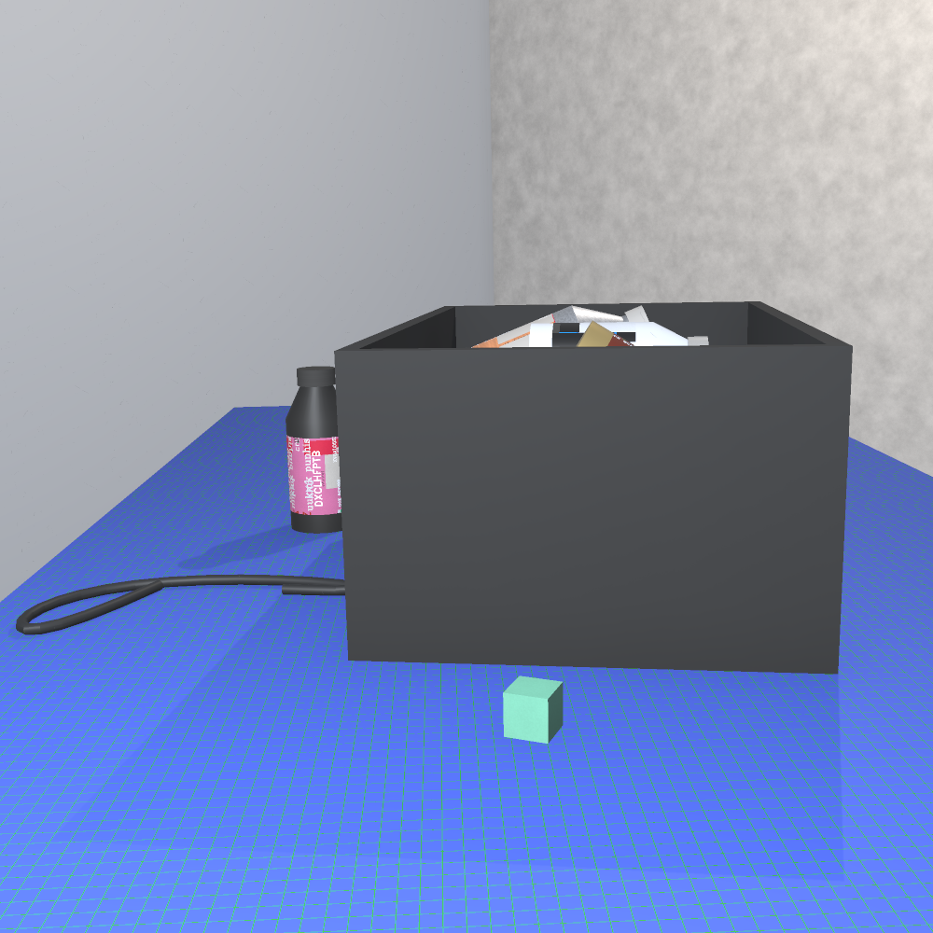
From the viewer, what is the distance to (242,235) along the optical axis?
11.091 feet

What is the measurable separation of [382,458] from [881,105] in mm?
2722

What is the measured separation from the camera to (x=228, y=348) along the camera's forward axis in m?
3.400

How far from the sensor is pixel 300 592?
737mm

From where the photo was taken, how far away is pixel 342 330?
366.9 centimetres

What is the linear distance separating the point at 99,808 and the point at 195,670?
15.1 cm

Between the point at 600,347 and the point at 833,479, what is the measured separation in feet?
0.440

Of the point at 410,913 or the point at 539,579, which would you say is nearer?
the point at 410,913

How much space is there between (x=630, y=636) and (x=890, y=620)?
176 mm

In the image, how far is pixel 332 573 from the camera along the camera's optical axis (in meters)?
0.787

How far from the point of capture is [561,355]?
1.883 feet

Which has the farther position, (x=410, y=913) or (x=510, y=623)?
(x=510, y=623)

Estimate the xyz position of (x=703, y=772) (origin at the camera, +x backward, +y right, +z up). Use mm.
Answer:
(-484, 101, -131)

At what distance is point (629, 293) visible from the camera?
11.871 ft

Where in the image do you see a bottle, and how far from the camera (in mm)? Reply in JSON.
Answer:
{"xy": [313, 452], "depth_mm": 882}

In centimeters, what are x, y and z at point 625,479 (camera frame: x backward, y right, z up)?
(-58.2, 8.2, -0.6)

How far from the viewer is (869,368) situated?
3039mm

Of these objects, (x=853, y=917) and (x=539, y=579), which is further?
(x=539, y=579)
